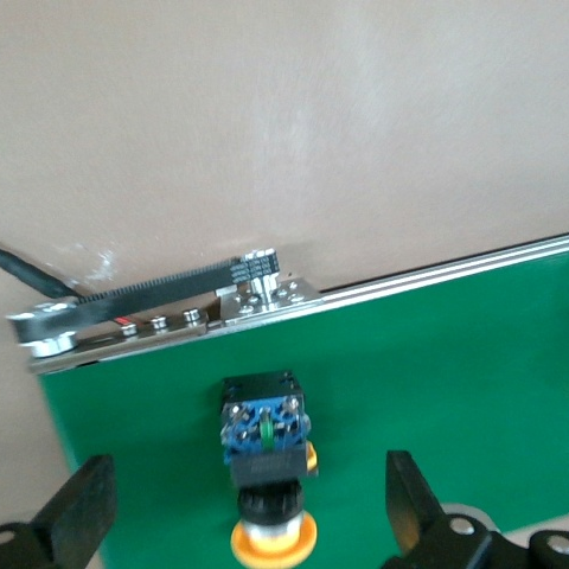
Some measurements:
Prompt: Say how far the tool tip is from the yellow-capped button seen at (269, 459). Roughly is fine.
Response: 2 cm.

